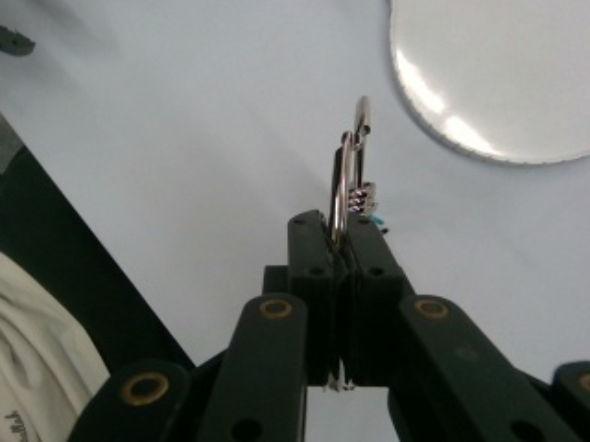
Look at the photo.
Say the depth of the surface at (x=561, y=76). 0.234 m.
Camera-to-surface at (x=509, y=255) range? I'd say 0.254 m.
How far is the surface at (x=561, y=76) to the surface at (x=542, y=282)? Close to 0.125 m.
Work out how far the surface at (x=135, y=104) is from the camera's viewpoint. Close to 0.312 m.
the depth at the surface at (x=32, y=293)? Close to 0.417 m.
I'm checking: the surface at (x=542, y=282) further than 0.33 m from the camera? Answer yes or no. no
please estimate depth for the surface at (x=474, y=116) Roughly 0.244 m from the viewpoint.
